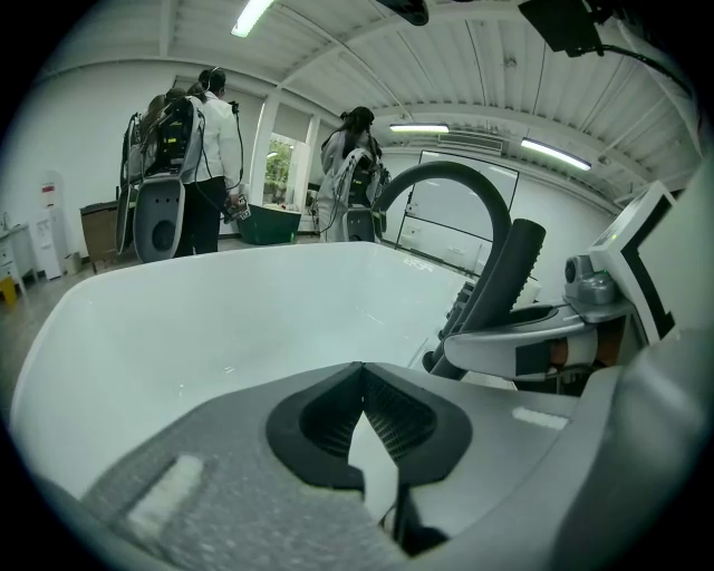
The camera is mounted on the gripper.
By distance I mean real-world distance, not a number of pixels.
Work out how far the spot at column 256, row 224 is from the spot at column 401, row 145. approx. 155.6in
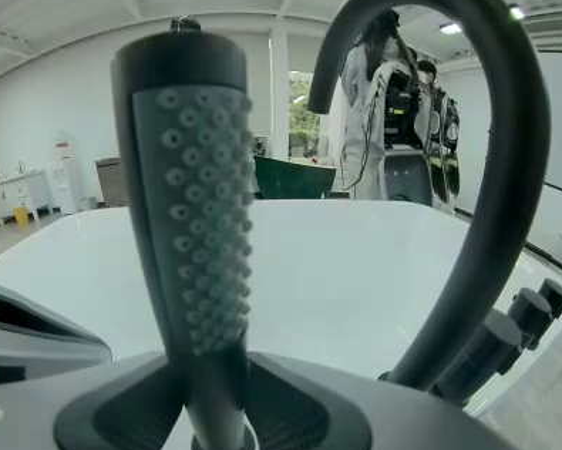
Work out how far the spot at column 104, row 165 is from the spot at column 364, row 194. approx. 108.1in
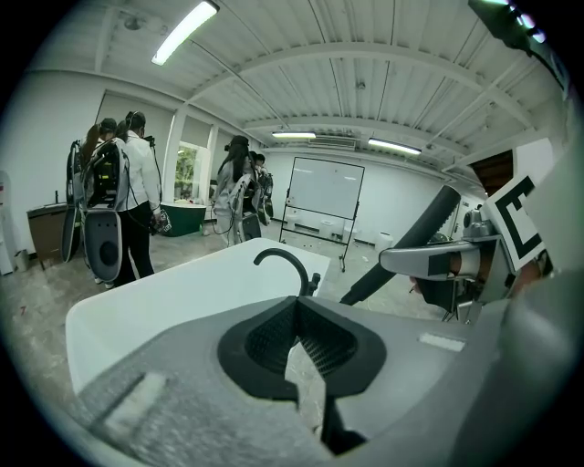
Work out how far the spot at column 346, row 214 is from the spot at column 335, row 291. approx. 47.9in
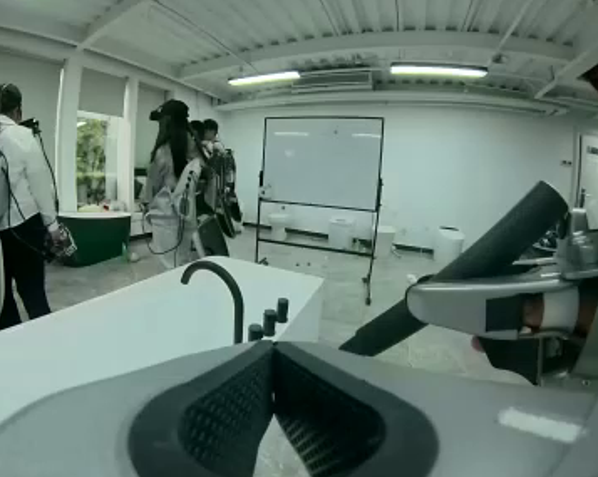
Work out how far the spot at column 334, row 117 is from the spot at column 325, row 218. approx. 85.2in
